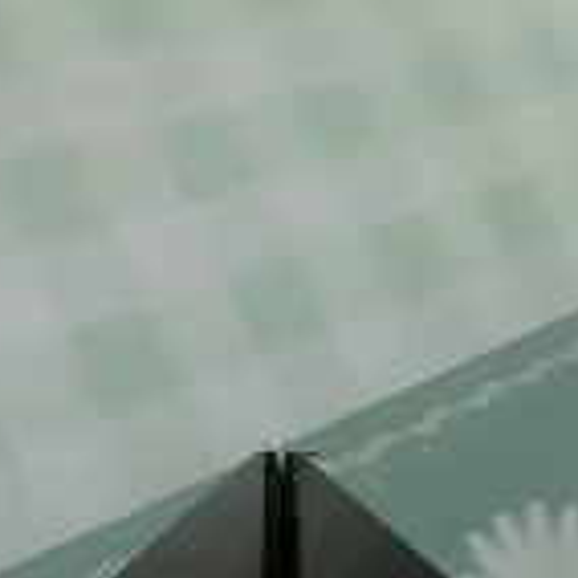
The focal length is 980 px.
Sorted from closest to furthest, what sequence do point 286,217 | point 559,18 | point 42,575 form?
point 42,575
point 286,217
point 559,18

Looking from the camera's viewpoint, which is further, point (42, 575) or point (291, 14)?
point (291, 14)

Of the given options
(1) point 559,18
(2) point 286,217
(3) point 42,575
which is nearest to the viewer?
(3) point 42,575

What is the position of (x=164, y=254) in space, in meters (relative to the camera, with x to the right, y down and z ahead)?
(-0.056, -0.016, 0.445)

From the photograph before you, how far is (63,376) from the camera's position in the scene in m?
0.407

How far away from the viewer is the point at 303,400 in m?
0.451

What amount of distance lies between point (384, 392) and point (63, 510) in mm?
164

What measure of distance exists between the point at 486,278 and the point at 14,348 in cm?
25.0

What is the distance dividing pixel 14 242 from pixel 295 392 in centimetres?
14.1

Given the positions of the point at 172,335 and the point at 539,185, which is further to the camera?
the point at 539,185

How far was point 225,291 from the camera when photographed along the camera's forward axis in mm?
452

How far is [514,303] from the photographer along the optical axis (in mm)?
525

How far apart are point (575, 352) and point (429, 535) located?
0.471 ft

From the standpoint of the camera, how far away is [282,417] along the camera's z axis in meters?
0.444

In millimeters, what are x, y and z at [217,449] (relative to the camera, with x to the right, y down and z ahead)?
(-31, 70, 425)

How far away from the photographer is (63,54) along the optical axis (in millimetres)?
454

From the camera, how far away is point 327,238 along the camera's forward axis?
486mm

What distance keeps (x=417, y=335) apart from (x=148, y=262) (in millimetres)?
141

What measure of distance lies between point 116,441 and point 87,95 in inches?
6.31

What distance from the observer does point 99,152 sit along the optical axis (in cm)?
44.6

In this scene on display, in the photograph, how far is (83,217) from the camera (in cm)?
43.4

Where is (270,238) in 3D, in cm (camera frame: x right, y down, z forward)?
(-0.9, -2.4, 47.2)
